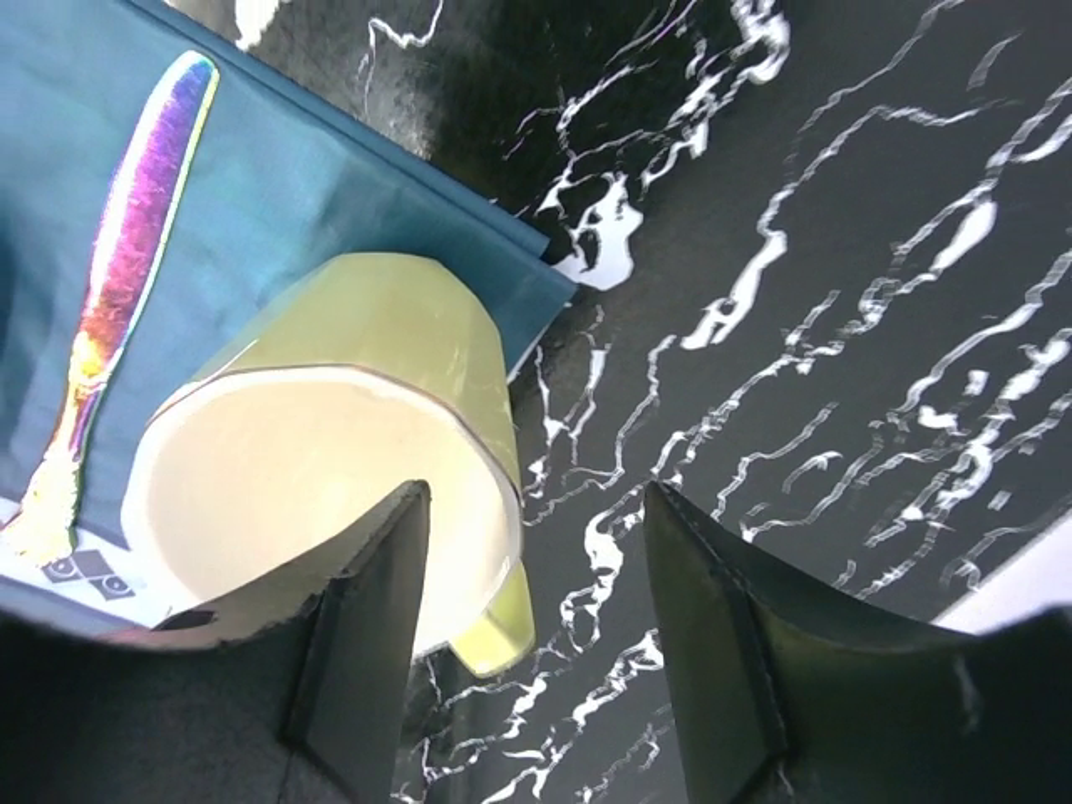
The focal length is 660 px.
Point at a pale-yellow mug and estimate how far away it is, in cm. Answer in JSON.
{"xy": [362, 386], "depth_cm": 12.4}
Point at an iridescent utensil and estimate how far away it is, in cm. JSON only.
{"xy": [151, 176], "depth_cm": 20.8}
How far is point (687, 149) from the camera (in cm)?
21.4
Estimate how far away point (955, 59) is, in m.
0.204
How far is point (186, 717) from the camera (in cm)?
5.2
